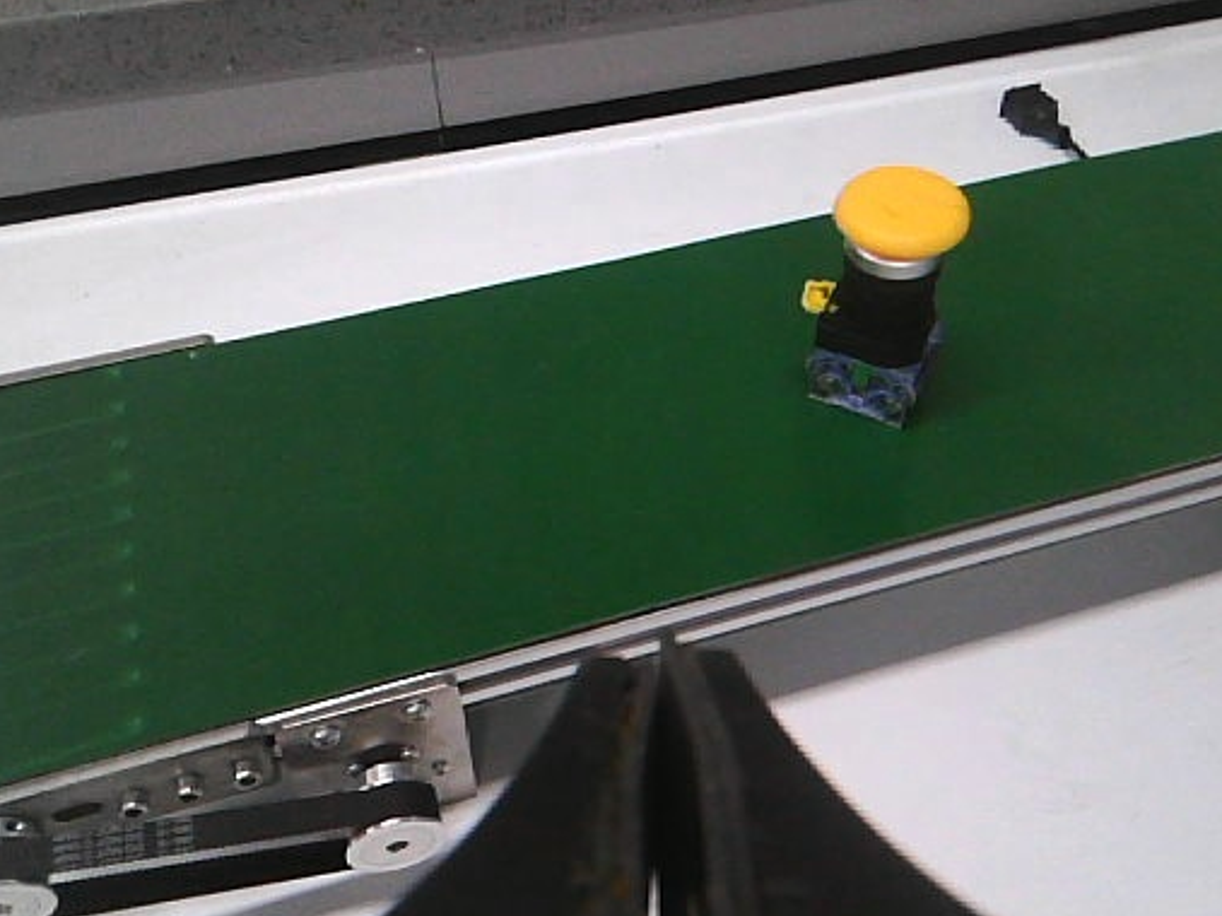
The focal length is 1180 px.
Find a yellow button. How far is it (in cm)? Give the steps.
Location: (902, 213)
Edge pixels: (835, 213), (970, 213)
Apparent size = 970 - 835 = 135 px
True size ≈ 3.7 cm
Distance from the camera = focal length * true size / apparent size = 1180 * 3.7 / 135 = 32.3 cm
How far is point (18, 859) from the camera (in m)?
0.29
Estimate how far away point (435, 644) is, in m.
0.33
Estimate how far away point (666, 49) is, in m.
0.59
